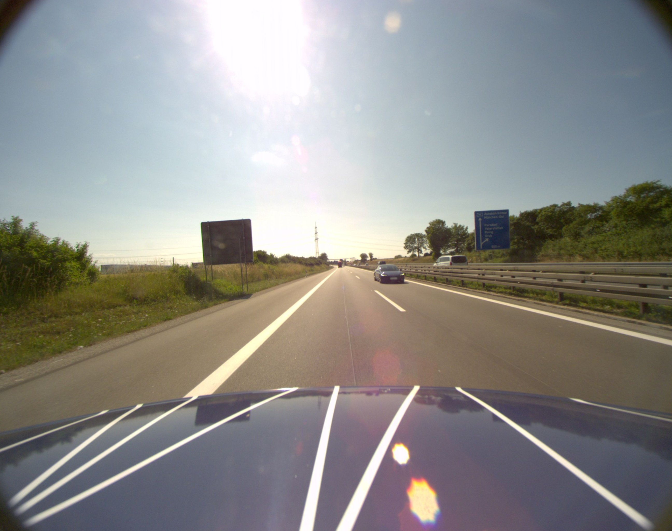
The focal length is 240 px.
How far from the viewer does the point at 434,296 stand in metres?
11.0

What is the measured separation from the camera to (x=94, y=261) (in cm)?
1046

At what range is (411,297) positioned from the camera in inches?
437

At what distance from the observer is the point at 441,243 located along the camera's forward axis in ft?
185

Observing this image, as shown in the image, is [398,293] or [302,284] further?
[302,284]

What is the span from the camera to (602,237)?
2367cm

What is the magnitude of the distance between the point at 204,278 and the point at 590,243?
1413 inches

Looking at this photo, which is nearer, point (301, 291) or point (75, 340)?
point (75, 340)

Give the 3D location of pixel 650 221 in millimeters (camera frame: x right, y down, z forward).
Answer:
(26809, -4021, 20175)

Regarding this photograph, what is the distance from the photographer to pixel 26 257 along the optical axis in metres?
7.45

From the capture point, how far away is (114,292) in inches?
359

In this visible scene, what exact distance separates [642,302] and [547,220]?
3472 cm

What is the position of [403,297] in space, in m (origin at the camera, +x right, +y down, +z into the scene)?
(3.06, 1.37, 10.93)

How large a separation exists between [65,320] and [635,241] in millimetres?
35788

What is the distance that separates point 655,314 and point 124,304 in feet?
51.4

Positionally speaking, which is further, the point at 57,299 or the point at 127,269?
the point at 127,269

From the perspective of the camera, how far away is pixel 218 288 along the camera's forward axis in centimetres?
1533

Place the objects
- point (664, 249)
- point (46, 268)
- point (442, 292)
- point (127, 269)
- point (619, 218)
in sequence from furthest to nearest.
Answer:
point (619, 218), point (664, 249), point (442, 292), point (127, 269), point (46, 268)

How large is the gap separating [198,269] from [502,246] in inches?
1567

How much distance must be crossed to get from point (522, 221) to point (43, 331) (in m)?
45.5

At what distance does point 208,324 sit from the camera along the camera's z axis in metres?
7.06

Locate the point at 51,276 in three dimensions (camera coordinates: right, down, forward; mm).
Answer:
(-9457, 259, 7820)

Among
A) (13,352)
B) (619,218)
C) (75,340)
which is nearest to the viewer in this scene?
(13,352)
